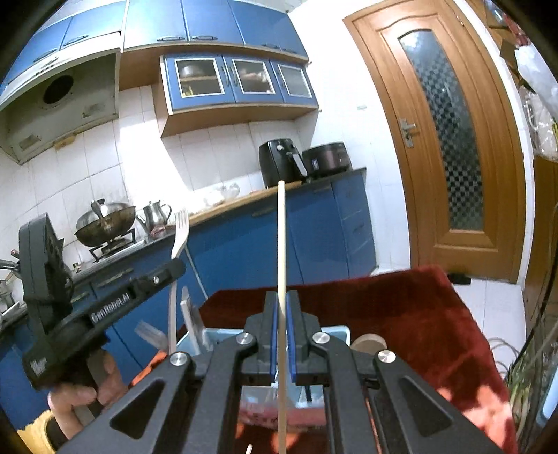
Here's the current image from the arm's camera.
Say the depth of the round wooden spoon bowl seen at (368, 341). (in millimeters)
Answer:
It's about 134 millimeters away.
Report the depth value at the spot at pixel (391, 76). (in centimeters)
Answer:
88.5 centimeters, roughly.
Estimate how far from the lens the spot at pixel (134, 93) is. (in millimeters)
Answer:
Maybe 841 millimeters.
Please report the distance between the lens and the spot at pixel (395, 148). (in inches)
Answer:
Roughly 43.7 inches from the viewpoint.
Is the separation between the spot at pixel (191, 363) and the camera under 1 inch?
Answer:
nope
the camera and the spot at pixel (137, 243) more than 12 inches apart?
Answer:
yep
